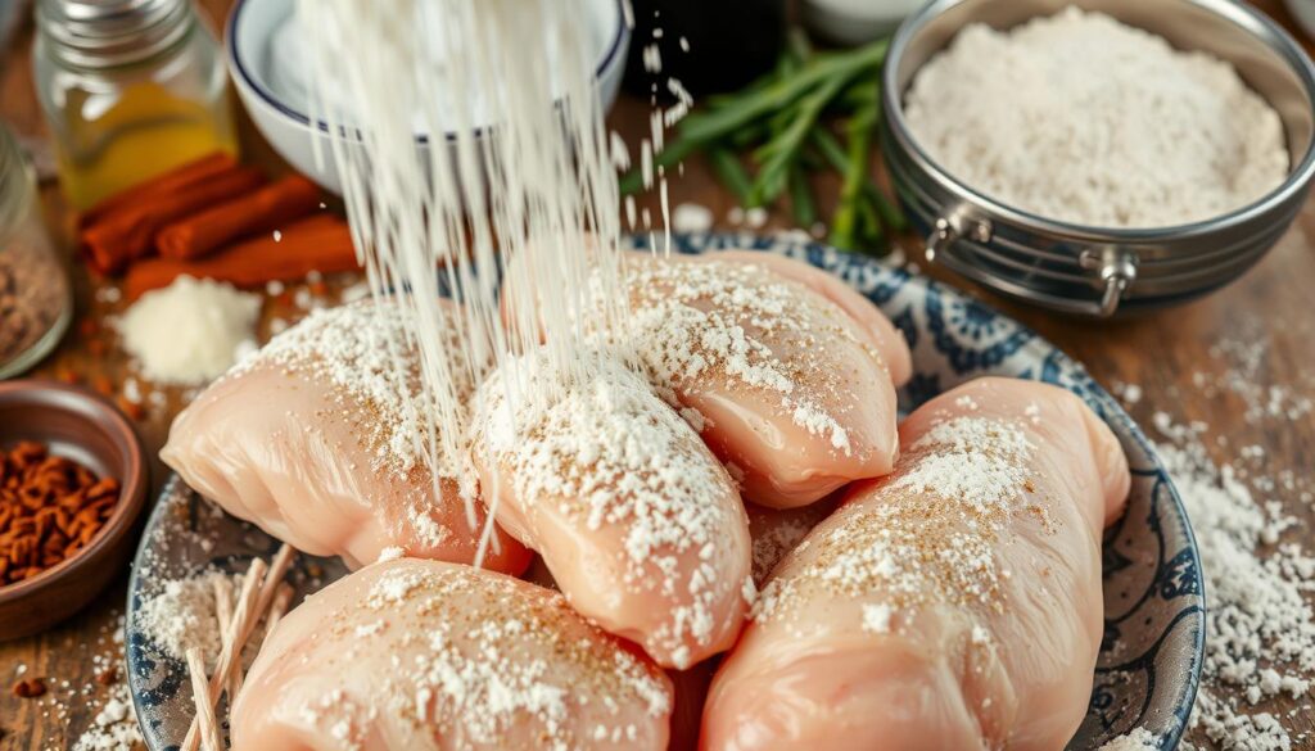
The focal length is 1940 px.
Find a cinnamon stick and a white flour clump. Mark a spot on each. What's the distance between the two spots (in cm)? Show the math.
Cinnamon stick: at (258, 259), depth ≈ 72.0 cm
White flour clump: at (189, 330), depth ≈ 68.6 cm
Difference across the image ≈ 3.2 cm
Depth difference = 72.0 − 68.6 = 3.4 cm
Total distance = √(difference across the image² + depth difference²) = √(3.2² + 3.4²) = 4.7 cm
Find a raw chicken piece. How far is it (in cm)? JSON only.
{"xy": [331, 446], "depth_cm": 55.5}
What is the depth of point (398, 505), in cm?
55.1
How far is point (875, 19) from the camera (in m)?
0.79
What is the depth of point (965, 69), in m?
0.74
